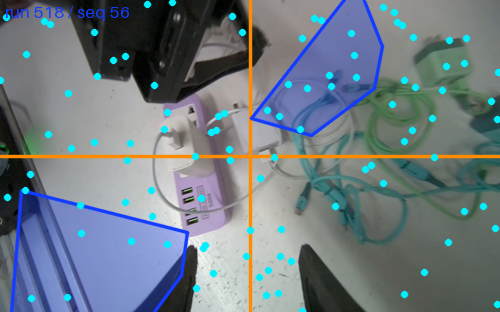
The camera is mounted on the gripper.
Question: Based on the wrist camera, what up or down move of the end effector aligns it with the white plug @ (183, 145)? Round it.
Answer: 3 cm up.

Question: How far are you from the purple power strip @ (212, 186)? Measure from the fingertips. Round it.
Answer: 11 cm.

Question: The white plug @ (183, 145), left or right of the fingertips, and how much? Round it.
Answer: 5 cm to the left.

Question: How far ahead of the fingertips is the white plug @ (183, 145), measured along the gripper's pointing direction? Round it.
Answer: 7 cm.

